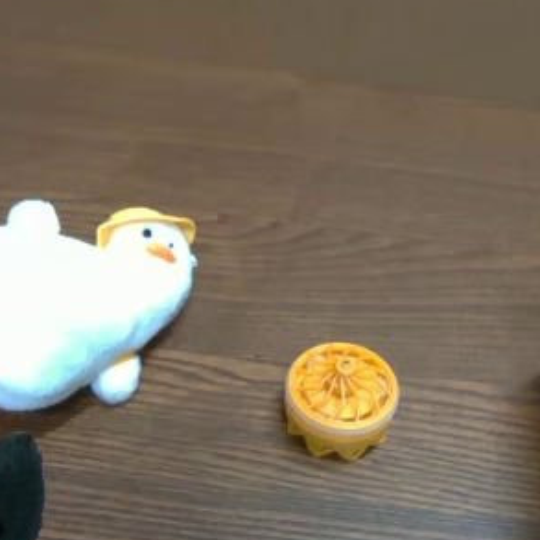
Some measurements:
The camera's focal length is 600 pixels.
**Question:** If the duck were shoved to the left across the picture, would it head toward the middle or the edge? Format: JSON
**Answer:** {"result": "the edge"}

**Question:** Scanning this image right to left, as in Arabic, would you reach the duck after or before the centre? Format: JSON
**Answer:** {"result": "after"}

